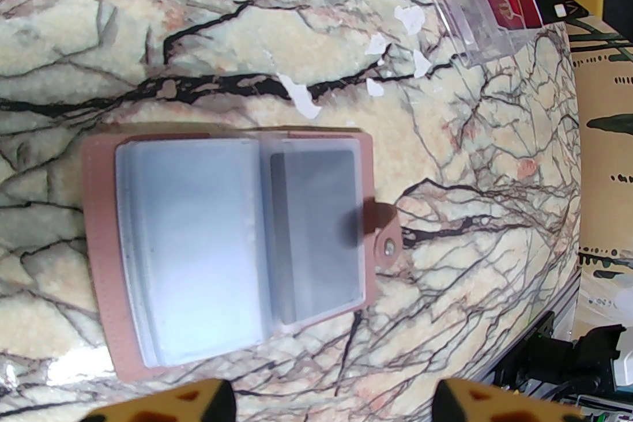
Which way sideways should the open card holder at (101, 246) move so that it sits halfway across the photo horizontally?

Right

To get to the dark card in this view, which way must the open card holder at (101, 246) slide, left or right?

Right

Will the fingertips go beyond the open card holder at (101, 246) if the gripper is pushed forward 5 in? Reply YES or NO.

YES

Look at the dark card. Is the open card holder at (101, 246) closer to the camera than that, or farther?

Closer

